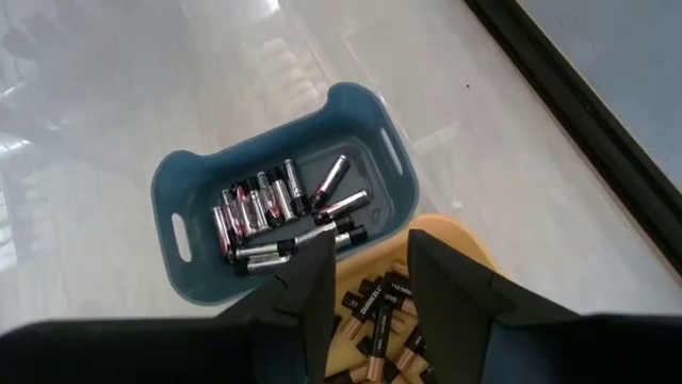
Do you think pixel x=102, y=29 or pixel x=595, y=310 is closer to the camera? pixel x=595, y=310
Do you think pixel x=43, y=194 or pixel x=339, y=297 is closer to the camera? pixel x=339, y=297
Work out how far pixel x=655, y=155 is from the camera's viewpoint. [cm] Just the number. 24.3
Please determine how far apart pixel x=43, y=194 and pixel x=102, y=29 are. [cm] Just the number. 17.8
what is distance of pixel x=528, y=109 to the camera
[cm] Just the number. 26.2
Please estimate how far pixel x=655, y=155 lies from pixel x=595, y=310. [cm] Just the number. 12.2
